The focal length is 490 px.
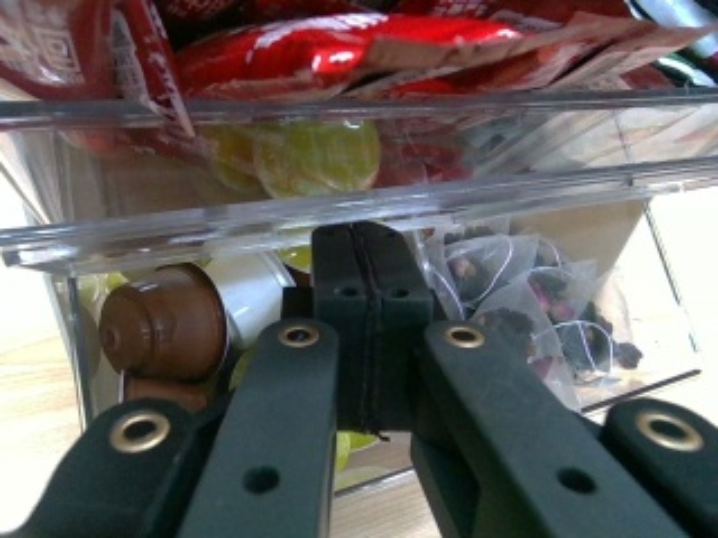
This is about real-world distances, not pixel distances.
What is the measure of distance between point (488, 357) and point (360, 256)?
3.8 centimetres

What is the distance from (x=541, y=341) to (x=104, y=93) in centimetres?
21.4

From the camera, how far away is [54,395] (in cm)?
22.9

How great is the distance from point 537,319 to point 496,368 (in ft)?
0.584

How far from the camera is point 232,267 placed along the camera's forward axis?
19.2 centimetres

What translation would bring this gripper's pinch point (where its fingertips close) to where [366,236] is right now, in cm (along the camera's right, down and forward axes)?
(0.6, -0.3, 1.1)

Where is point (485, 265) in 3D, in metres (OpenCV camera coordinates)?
(0.060, -0.002, 0.238)

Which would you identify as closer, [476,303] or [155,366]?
[155,366]

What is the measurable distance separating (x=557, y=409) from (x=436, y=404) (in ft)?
0.061

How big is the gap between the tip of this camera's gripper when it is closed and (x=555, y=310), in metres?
0.176

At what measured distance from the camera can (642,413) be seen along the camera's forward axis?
0.211 feet

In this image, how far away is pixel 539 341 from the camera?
23.2cm

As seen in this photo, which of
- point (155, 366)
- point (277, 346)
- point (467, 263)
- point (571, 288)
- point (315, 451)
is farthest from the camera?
point (571, 288)

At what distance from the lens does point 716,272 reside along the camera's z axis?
0.424m

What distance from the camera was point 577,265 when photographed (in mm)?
257

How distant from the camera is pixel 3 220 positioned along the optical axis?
0.286 metres

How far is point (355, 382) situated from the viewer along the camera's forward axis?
0.291 feet

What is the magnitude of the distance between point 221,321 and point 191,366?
2.0 cm

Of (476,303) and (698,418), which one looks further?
(476,303)

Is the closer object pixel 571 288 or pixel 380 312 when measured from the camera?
pixel 380 312

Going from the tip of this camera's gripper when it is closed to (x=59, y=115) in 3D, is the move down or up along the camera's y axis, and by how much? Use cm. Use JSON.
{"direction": "up", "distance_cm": 1.7}

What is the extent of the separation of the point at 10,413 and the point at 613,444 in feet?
0.844

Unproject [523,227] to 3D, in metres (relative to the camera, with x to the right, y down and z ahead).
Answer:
(0.083, -0.021, 0.253)

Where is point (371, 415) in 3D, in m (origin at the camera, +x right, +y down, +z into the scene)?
(0.002, 0.027, 0.090)

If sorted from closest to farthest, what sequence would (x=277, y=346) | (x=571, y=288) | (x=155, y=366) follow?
(x=277, y=346) → (x=155, y=366) → (x=571, y=288)

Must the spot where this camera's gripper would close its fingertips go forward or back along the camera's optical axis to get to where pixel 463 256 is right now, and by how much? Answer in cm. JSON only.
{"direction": "forward", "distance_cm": 12.5}

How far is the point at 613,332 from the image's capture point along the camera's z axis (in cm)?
25.2
